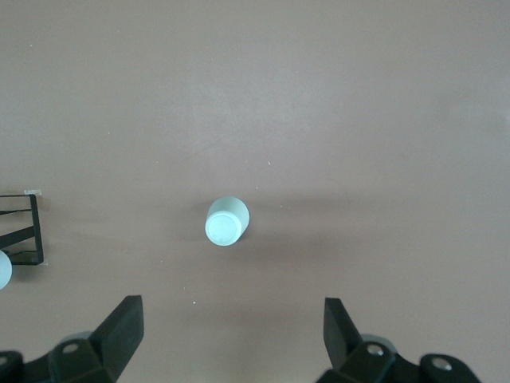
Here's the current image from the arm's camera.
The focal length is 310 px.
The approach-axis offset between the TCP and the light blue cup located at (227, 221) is 305 mm.
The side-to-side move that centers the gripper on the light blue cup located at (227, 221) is 31 mm to the left.
